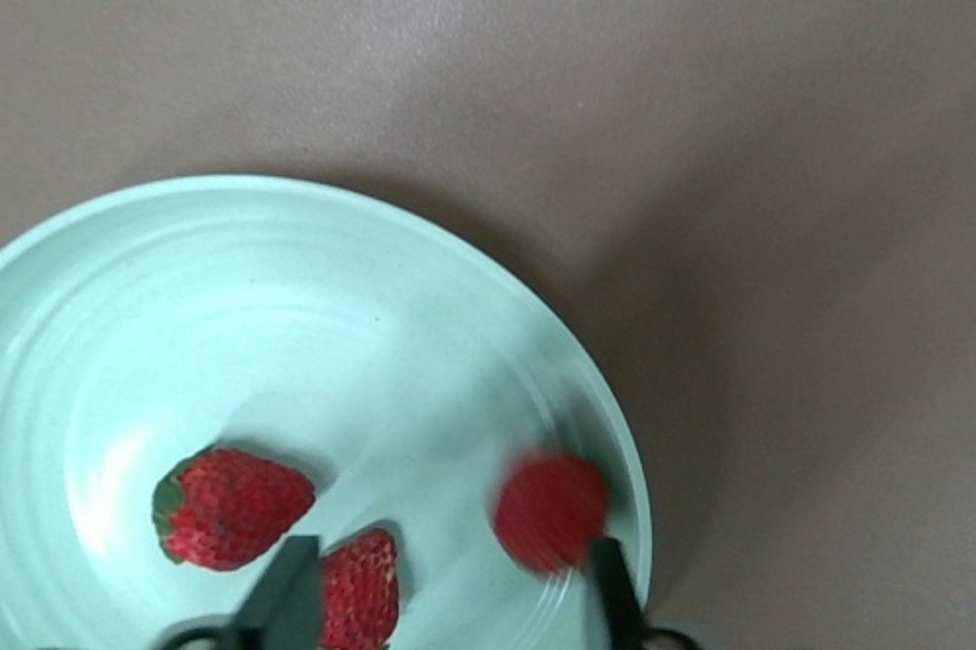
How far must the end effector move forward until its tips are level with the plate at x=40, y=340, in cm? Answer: 4.1
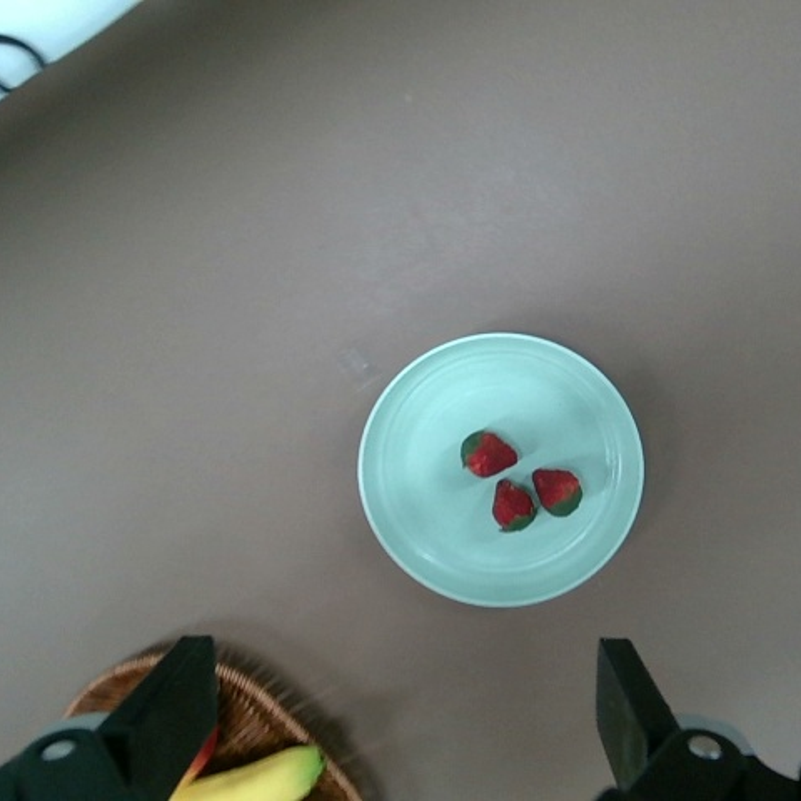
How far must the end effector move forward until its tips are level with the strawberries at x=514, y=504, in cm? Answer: 27.5
